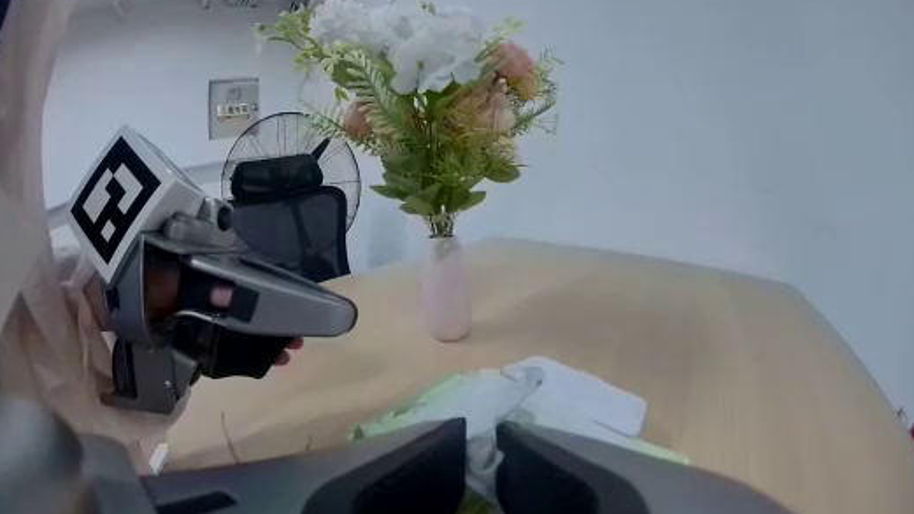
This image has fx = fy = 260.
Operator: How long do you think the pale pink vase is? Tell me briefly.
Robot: The real-world length of the pale pink vase comes to approximately 12 cm.
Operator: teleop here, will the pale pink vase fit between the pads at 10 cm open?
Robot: yes
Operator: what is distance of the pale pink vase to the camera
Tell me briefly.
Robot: The pale pink vase has a depth from the camera of 29 cm.
